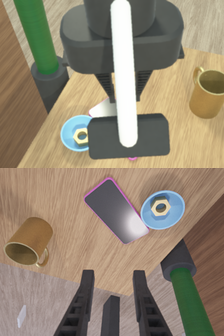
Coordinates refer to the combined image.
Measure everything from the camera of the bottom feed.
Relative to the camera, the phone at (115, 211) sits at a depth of 13 inches.
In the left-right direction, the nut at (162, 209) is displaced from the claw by 4 inches to the right.
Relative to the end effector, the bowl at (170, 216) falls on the right.
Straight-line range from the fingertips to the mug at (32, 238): 11 inches.
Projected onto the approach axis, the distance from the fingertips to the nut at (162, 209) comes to 9 inches.
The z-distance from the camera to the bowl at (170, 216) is 13 inches.
